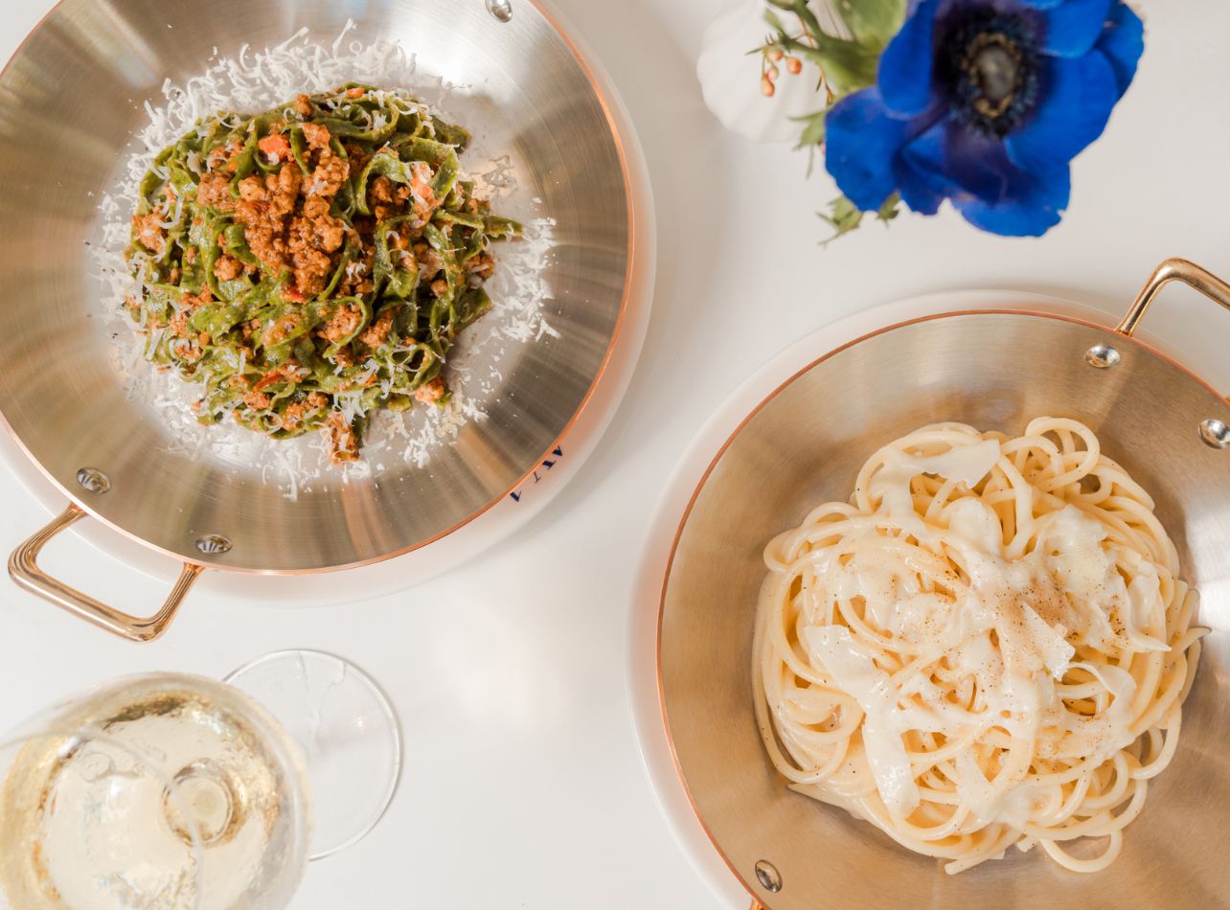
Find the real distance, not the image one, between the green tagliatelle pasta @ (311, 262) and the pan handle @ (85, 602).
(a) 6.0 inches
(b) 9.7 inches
(a)
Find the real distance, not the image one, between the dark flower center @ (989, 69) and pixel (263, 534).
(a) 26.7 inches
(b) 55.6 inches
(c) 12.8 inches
(c)
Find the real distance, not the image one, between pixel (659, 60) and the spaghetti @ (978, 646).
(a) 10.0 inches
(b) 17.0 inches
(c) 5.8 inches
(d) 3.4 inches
(a)
